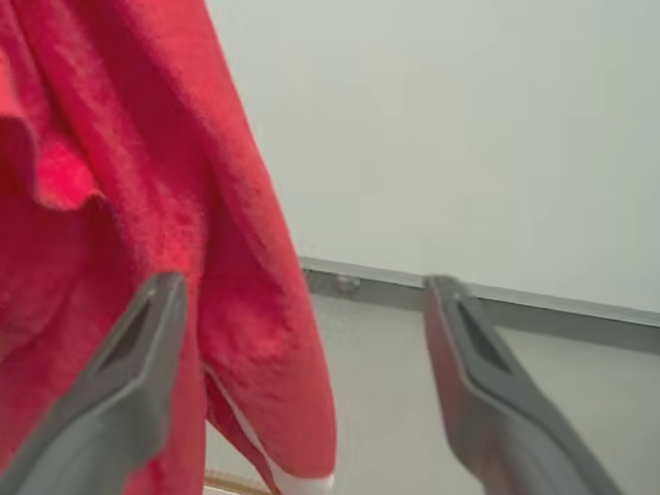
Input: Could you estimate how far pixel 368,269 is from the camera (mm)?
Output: around 804 mm
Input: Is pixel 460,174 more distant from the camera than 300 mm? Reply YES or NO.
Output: YES
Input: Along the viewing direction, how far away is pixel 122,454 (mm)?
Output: around 81 mm
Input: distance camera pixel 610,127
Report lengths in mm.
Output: around 617 mm
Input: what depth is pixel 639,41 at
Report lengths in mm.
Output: around 567 mm
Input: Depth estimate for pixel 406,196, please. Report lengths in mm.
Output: around 726 mm
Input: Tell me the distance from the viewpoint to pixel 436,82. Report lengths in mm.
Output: around 641 mm
